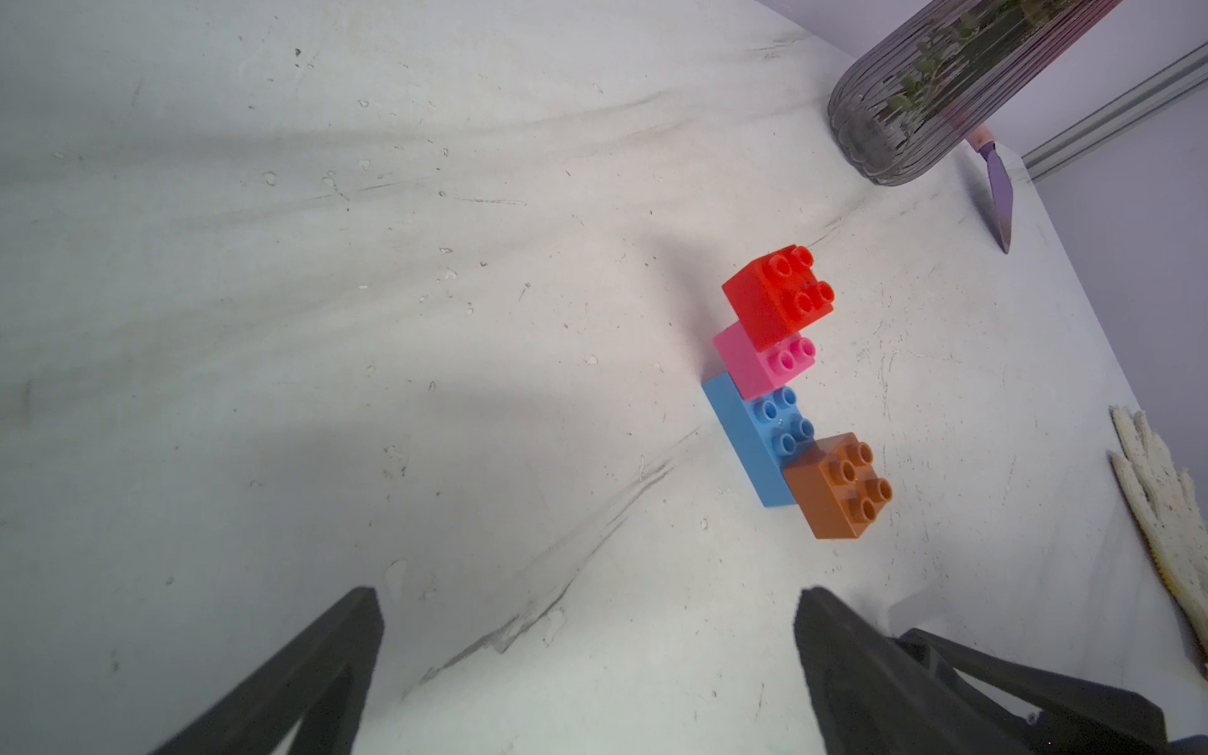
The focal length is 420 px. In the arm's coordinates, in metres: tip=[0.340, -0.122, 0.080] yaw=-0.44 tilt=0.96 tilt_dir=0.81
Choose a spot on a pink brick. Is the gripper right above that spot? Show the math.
Pink brick: at (761, 370)
Going straight down, the gripper lands at: (521, 600)
Offset right in the image: about 0.088 m
Offset up in the image: about 0.080 m
Image right, in the arm's axes = (cos(yaw), sin(yaw)) = (cos(-0.44), sin(-0.44)) = (0.905, -0.426)
Image up, in the arm's axes = (-sin(yaw), cos(yaw)) = (0.426, 0.905)
Move = offset right * image right + offset up * image up = 0.088 * (0.905, -0.426) + 0.080 * (0.426, 0.905) = (0.114, 0.035) m
Goal = tip + move = (0.340, -0.122) + (0.114, 0.035) = (0.454, -0.087) m
Distance to move = sqrt(0.114^2 + 0.035^2) = 0.119 m
Lined up (within 0.02 m)? 0.119 >= 0.02, so no
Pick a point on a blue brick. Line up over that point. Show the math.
Blue brick: at (769, 431)
Going straight down, the gripper lands at: (521, 600)
Offset right in the image: about 0.108 m
Offset up in the image: about 0.063 m
Image right, in the arm's axes = (cos(yaw), sin(yaw)) = (cos(-0.44), sin(-0.44)) = (0.905, -0.426)
Image up, in the arm's axes = (-sin(yaw), cos(yaw)) = (0.426, 0.905)
Move = offset right * image right + offset up * image up = 0.108 * (0.905, -0.426) + 0.063 * (0.426, 0.905) = (0.125, 0.011) m
Goal = tip + move = (0.340, -0.122) + (0.125, 0.011) = (0.465, -0.111) m
Distance to move = sqrt(0.125^2 + 0.011^2) = 0.125 m
Lined up to begin with (within 0.02 m)? 0.125 >= 0.02, so no
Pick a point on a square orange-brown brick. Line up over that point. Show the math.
Square orange-brown brick: at (840, 494)
Going straight down, the gripper lands at: (521, 600)
Offset right in the image: about 0.122 m
Offset up in the image: about 0.034 m
Image right, in the arm's axes = (cos(yaw), sin(yaw)) = (cos(-0.44), sin(-0.44)) = (0.905, -0.426)
Image up, in the arm's axes = (-sin(yaw), cos(yaw)) = (0.426, 0.905)
Move = offset right * image right + offset up * image up = 0.122 * (0.905, -0.426) + 0.034 * (0.426, 0.905) = (0.125, -0.021) m
Goal = tip + move = (0.340, -0.122) + (0.125, -0.021) = (0.465, -0.143) m
Distance to move = sqrt(0.125^2 + (-0.021)^2) = 0.127 m
Lined up to begin with (within 0.02 m)? 0.127 >= 0.02, so no
